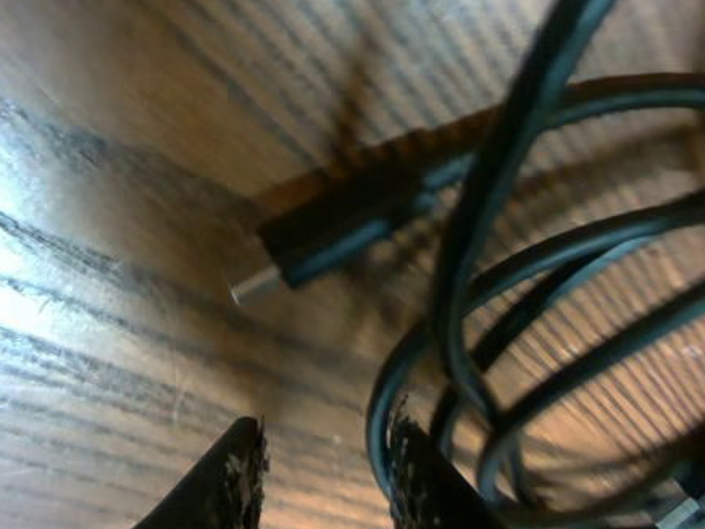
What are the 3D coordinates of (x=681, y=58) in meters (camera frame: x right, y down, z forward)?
(0.050, -0.031, 0.081)

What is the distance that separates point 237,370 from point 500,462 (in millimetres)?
66

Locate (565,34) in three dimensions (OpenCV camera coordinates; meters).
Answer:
(0.028, -0.031, 0.070)

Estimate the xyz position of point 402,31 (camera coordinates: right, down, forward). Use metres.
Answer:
(0.006, -0.030, 0.068)

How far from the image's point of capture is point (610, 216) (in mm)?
89

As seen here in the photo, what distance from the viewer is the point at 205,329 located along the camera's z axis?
0.284 ft

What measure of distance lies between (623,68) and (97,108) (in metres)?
0.07

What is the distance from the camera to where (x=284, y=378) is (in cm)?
9.7

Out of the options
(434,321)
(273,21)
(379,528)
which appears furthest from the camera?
(379,528)

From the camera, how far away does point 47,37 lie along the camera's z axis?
2.31 inches

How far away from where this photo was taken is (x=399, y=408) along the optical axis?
0.357ft

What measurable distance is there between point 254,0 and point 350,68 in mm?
15

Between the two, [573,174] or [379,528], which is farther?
[379,528]

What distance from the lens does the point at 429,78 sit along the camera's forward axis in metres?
0.07

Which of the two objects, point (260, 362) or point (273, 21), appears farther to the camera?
point (260, 362)

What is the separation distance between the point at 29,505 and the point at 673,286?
13.6 centimetres

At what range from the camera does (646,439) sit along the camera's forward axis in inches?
5.54

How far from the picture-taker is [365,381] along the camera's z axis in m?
0.10

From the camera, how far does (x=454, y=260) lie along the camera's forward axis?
0.265 feet

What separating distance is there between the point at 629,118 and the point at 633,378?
0.07m

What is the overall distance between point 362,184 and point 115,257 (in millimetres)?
38

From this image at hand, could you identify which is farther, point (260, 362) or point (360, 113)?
point (260, 362)

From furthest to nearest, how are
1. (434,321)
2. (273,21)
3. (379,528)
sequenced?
(379,528) > (434,321) > (273,21)
